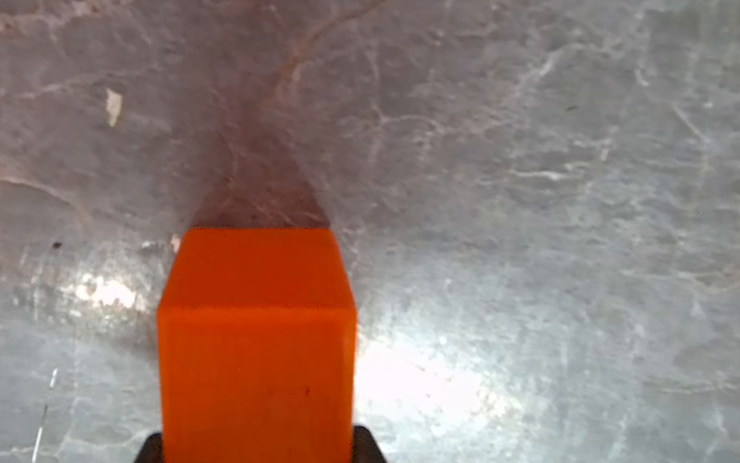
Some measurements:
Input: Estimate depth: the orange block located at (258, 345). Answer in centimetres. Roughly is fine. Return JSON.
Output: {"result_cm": 8}
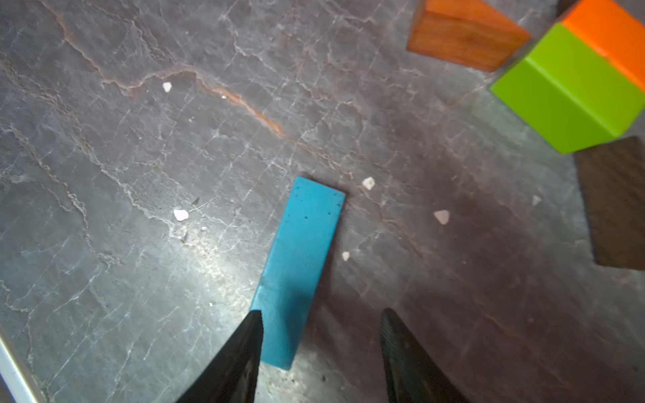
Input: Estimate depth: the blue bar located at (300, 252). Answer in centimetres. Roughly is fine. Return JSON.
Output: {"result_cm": 12}
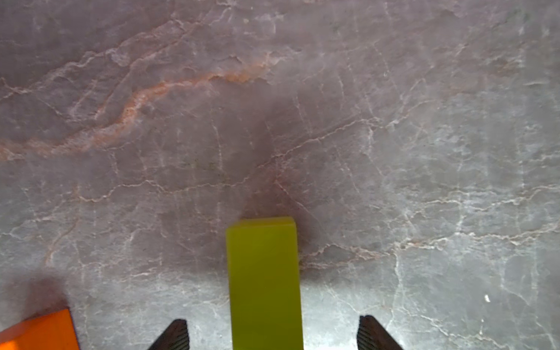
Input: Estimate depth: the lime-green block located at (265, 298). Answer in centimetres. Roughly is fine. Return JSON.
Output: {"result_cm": 11}
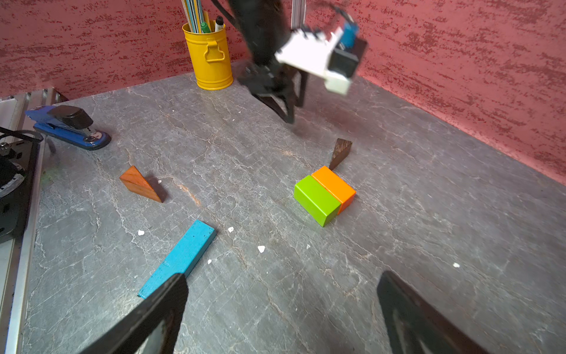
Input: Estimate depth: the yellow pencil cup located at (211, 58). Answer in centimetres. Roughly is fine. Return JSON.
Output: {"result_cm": 44}
